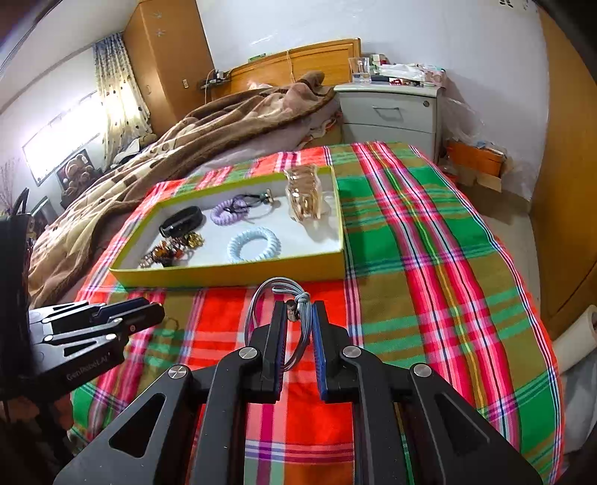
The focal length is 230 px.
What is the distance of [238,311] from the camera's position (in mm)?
183

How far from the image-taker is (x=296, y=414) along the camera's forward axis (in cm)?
11.7

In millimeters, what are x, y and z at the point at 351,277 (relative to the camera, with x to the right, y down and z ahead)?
(45, 22, 185)

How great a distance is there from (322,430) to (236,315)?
0.113m

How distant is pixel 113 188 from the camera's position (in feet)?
2.353

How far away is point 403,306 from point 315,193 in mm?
124

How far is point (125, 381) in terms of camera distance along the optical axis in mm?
142

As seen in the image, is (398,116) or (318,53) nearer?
(398,116)

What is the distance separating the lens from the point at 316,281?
0.189 metres

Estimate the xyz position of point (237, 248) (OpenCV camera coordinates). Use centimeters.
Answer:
(-6.2, -0.2, 23.4)

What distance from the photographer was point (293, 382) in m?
0.134

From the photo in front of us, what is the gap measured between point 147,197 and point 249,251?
380 mm

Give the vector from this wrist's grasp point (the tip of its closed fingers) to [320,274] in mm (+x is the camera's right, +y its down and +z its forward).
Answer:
(18, -18, 52)

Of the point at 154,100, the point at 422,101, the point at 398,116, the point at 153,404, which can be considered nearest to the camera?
the point at 153,404

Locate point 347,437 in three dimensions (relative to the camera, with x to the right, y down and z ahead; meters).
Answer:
(0.030, 0.110, 0.100)

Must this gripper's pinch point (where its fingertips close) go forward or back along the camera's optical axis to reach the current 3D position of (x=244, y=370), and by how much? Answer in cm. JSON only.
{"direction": "back", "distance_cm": 6.1}

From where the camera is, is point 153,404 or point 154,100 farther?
point 154,100

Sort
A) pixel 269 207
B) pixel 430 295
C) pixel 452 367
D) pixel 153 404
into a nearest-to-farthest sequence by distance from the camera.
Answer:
pixel 153 404 → pixel 452 367 → pixel 430 295 → pixel 269 207

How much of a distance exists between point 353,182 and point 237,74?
179.8cm

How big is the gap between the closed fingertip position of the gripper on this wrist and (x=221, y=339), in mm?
79

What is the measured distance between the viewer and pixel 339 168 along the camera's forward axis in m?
0.328

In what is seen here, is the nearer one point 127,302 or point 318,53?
point 127,302

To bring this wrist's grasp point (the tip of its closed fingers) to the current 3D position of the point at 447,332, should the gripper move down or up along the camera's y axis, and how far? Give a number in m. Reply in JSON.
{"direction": "down", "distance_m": 0.022}

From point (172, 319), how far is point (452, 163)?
3.672 feet

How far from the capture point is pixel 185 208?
309 millimetres

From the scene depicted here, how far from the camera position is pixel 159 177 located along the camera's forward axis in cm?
53.4

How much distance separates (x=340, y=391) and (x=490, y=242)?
0.219 meters
